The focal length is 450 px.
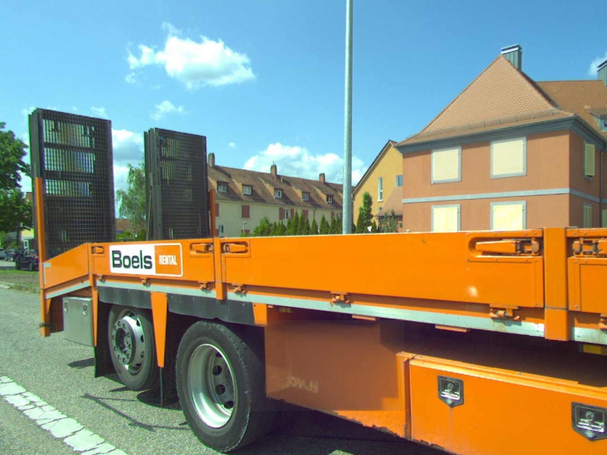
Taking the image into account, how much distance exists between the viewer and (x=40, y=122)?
5.73m

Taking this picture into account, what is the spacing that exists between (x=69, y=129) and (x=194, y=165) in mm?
1825

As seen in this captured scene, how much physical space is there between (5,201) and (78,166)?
221ft

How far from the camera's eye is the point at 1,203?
6196 centimetres

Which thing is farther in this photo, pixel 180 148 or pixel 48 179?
pixel 180 148

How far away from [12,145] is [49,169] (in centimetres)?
3195

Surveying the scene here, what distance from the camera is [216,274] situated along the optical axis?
310cm

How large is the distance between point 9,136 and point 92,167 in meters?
33.6

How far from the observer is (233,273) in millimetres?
2937

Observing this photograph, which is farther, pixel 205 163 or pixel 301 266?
pixel 205 163

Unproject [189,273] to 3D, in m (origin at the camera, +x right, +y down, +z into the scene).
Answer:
(-0.82, 0.33, 3.29)

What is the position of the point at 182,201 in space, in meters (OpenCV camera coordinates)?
(-1.88, -0.39, 7.12)

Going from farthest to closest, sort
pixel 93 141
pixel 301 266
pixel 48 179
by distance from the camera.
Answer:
pixel 93 141
pixel 48 179
pixel 301 266

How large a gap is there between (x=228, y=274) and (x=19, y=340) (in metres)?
6.18

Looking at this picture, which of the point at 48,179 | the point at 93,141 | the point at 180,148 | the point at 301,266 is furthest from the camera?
the point at 180,148

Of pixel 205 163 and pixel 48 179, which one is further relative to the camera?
pixel 205 163

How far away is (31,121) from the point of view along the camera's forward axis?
19.4 ft

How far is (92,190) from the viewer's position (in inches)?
242

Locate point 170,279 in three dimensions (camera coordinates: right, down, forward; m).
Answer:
(-1.03, 0.39, 3.53)

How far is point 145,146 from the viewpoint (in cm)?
700

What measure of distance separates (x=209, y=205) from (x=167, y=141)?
1131 millimetres

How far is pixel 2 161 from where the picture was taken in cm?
3183

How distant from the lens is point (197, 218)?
729 cm
